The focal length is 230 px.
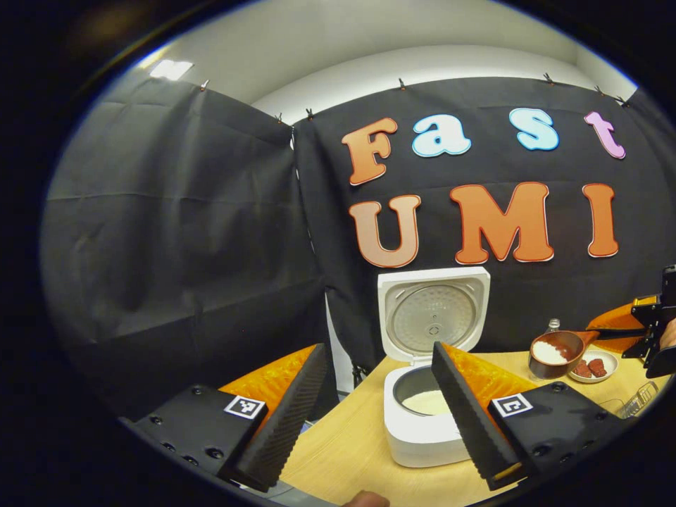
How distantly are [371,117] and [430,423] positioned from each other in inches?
48.98

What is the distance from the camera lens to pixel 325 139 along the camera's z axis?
1.074 metres

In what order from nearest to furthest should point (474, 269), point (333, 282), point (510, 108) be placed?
1. point (474, 269)
2. point (510, 108)
3. point (333, 282)

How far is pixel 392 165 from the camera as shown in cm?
85.6

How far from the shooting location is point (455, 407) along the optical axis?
7.6cm

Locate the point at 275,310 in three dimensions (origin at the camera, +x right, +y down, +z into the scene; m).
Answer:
(-0.256, 0.257, 0.857)

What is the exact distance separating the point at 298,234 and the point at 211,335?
0.681m

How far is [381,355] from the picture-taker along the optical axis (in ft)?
3.774

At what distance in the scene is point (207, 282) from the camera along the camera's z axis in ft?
2.018

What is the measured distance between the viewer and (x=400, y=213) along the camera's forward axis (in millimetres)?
853

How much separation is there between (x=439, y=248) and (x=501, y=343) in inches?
19.67

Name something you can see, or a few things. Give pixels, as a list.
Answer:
- wooden spoon (555, 346)
- table (360, 451)
- rice cooker (420, 436)

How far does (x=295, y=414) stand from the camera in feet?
0.256

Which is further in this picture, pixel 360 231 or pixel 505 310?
pixel 360 231

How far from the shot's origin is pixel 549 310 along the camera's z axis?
0.504 m

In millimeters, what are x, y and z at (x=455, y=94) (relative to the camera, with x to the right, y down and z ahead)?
(458, -790, 631)

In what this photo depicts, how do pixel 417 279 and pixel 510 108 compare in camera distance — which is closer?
pixel 417 279

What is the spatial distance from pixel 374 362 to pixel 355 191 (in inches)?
42.60
